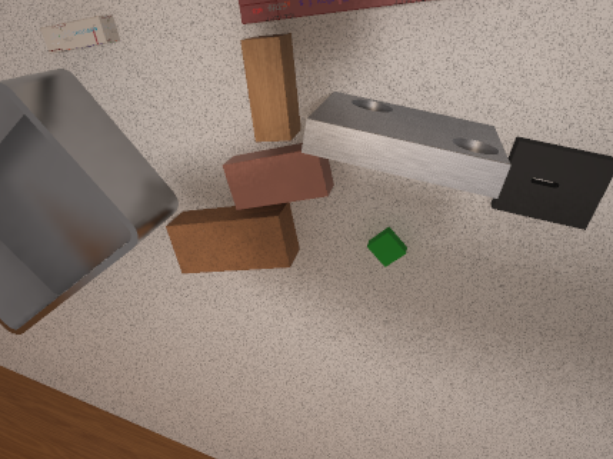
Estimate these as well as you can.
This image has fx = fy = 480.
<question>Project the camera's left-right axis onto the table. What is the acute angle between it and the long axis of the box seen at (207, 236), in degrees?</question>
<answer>11°</answer>
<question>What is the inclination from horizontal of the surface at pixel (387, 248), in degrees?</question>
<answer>1°</answer>
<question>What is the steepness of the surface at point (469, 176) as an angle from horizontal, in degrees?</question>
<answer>0°</answer>
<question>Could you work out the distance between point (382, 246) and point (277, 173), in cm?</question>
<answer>12.4 cm</answer>
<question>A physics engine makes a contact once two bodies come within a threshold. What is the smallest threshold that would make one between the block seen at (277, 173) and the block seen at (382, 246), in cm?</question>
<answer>6.6 cm</answer>
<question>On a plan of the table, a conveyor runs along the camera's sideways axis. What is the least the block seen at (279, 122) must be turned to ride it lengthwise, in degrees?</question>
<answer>84°</answer>
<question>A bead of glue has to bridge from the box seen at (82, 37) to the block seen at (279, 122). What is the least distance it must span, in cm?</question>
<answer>13.1 cm</answer>
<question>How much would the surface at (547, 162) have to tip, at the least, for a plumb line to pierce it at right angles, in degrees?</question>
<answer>0°</answer>
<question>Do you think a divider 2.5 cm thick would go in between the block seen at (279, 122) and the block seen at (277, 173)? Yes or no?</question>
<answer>no</answer>
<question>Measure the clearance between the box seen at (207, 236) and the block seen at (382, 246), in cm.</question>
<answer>7.4 cm</answer>
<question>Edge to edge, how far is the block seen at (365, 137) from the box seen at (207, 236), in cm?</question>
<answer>9.1 cm</answer>
